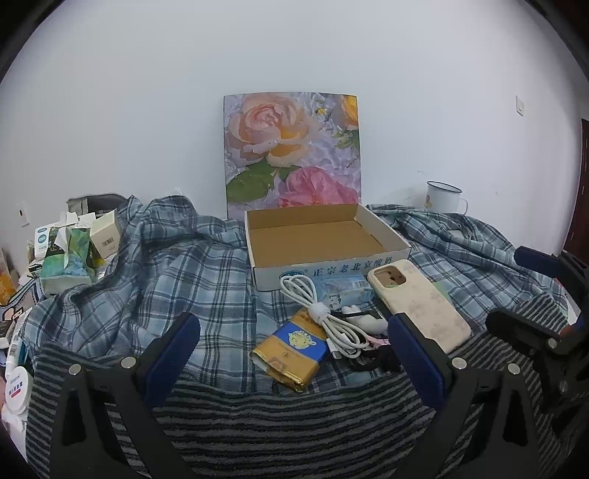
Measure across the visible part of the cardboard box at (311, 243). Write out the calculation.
True size ~ 25.1 cm
Edge pixels: (248, 252), (396, 232)
Size in pixels = sqrt((396 - 248)**2 + (252 - 232)**2) = 149 px
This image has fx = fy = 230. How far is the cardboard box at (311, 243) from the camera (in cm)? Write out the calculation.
Distance from the camera = focal length * true size / size in pixels = 230 * 25.1 / 149 = 38.7 cm
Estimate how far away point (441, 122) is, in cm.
49.7
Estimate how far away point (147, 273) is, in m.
0.293
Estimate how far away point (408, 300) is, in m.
0.231
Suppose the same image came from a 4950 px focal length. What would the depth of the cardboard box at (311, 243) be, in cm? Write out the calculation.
Distance from the camera = focal length * true size / size in pixels = 4950 * 25.1 / 149 = 833.9 cm
